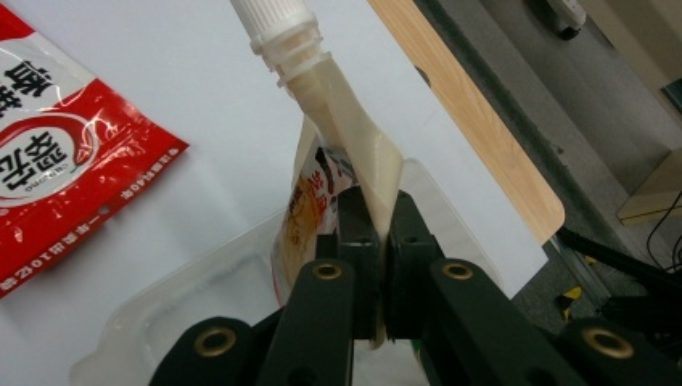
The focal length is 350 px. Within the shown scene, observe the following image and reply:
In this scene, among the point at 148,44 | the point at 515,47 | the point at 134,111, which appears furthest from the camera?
the point at 515,47

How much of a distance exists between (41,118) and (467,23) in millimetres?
1489

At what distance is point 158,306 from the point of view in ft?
0.833

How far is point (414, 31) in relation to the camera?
1.491ft

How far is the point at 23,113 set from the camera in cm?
26.2

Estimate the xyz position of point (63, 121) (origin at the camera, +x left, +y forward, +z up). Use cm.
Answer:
(21.4, 26.9, 5.5)

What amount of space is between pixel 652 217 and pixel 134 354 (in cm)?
155.0

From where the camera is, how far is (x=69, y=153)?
0.263 m

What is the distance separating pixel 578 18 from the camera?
1477mm

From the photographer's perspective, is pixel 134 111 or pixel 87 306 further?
pixel 134 111

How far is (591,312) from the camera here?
1146 millimetres

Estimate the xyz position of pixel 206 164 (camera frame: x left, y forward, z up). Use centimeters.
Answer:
(11.4, 29.8, 2.4)

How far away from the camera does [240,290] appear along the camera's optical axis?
0.276 metres

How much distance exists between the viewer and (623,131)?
58.19 inches

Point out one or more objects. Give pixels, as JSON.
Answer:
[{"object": "soft spouted pouch", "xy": [354, 151]}]

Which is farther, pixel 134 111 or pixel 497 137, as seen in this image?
pixel 497 137

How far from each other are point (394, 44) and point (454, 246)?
26.0 centimetres

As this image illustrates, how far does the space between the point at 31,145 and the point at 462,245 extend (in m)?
0.328
